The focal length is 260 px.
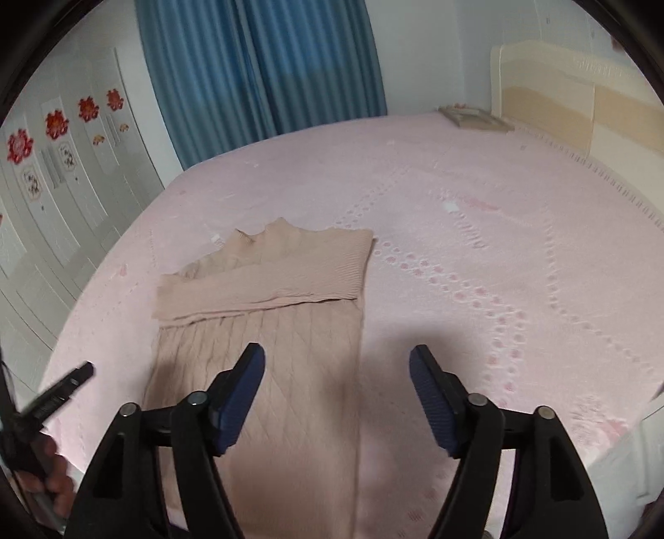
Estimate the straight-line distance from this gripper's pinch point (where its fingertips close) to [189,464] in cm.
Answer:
9.4

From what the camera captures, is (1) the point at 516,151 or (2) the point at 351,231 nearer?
(2) the point at 351,231

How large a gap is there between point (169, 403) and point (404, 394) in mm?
311

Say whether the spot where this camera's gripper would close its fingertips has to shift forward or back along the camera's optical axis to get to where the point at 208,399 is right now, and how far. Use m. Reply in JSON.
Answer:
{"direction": "back", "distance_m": 0.060}

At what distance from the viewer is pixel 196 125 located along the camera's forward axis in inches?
66.79

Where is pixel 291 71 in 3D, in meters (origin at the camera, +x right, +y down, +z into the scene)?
(-0.339, -1.621, 1.481)

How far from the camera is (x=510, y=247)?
14.88 inches

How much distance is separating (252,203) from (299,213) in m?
0.19

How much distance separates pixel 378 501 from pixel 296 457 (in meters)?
0.10

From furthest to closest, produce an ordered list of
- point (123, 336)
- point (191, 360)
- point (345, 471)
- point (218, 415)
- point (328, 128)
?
point (328, 128) > point (123, 336) > point (191, 360) > point (345, 471) > point (218, 415)

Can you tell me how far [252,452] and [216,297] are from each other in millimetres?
244

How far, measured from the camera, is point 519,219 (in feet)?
1.41

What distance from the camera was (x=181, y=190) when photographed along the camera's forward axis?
1.05 metres

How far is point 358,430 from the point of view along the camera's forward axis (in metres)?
0.23

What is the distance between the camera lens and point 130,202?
1.64 meters

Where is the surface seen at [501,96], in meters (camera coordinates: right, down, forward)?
(1.059, -1.185, 1.067)

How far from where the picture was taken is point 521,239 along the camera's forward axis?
389mm

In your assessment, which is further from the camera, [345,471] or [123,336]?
[123,336]

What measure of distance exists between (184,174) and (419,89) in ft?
6.14

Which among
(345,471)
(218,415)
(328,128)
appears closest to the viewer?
(218,415)

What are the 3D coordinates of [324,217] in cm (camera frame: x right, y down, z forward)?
(-2.4, -13.7, 53.6)

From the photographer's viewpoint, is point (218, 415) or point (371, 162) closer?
point (218, 415)

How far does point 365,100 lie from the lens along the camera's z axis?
165.3 cm

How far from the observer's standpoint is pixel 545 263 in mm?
337

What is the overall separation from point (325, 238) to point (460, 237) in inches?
9.55

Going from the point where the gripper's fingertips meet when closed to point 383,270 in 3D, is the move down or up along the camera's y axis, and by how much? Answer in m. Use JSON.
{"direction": "up", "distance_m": 0.054}

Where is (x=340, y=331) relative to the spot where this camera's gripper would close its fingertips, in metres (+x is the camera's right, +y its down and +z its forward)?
(0.005, 0.026, 0.194)
